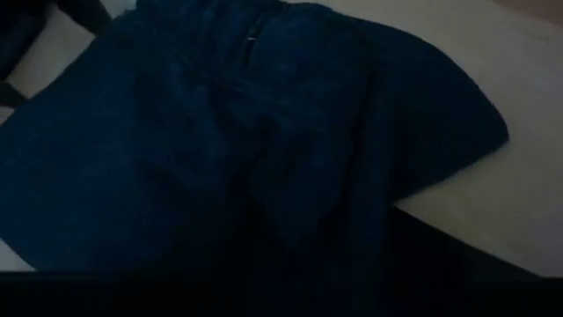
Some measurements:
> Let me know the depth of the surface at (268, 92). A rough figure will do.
Around 11 centimeters.
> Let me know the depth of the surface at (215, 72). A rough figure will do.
Around 12 centimeters.
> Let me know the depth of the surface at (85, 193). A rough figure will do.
Around 11 centimeters.
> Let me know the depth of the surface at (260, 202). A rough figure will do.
Around 10 centimeters.
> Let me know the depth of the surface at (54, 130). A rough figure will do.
Around 13 centimeters.
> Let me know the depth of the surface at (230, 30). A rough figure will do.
Around 13 centimeters.
